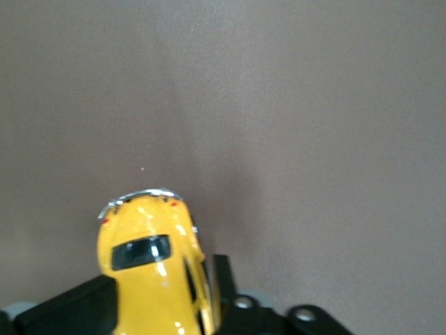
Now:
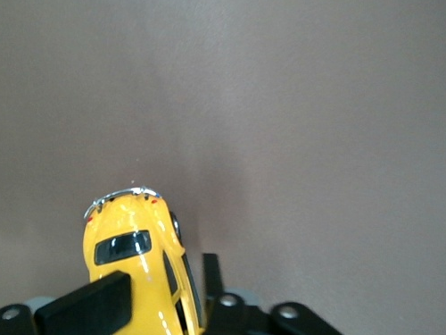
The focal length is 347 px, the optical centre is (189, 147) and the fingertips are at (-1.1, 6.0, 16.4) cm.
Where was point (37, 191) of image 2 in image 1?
[37, 194]
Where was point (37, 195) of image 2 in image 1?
[36, 198]
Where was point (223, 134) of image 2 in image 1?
[236, 135]
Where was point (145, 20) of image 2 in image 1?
[157, 15]
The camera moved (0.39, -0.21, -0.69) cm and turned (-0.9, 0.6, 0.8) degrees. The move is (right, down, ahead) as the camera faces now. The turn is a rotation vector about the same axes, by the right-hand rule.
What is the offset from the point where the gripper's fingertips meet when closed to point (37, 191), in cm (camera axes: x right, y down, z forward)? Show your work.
Same point in image 1: (37, 194)
Lens distortion: small
Without the rotation = (37, 194) rotated by (0.9, -0.6, -0.8) degrees = (34, 191)
Parallax in x = 34 - 37 = -3 px, too small to triangulate
Depth by eye ~ 18.3 cm
Right of the camera = (x - centre x) * depth / focal length = (37 - 189) * 18.3 / 347 = -8.0 cm
Down from the camera = (y - centre y) * depth / focal length = (191 - 147) * 18.3 / 347 = 2.3 cm
From the fingertips = (right, down, depth) - fingertips = (-8.0, 2.3, 18.3) - (-1.1, 6.0, 16.4) = (-6.9, -3.7, 1.9) cm
Between the fingers? no
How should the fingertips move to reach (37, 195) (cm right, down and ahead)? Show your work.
Same point in image 1: (36, 198)
Lens distortion: small
Without the rotation = (36, 198) rotated by (0.9, -0.6, -0.8) degrees = (33, 195)
Parallax in x = 33 - 37 = -4 px, too small to triangulate
Depth by eye ~ 18.3 cm
Right of the camera = (x - centre x) * depth / focal length = (37 - 189) * 18.3 / 347 = -8.0 cm
Down from the camera = (y - centre y) * depth / focal length = (195 - 147) * 18.3 / 347 = 2.5 cm
From the fingertips = (right, down, depth) - fingertips = (-8.0, 2.5, 18.3) - (-1.1, 6.0, 16.4) = (-6.9, -3.5, 1.9) cm
Between the fingers? no
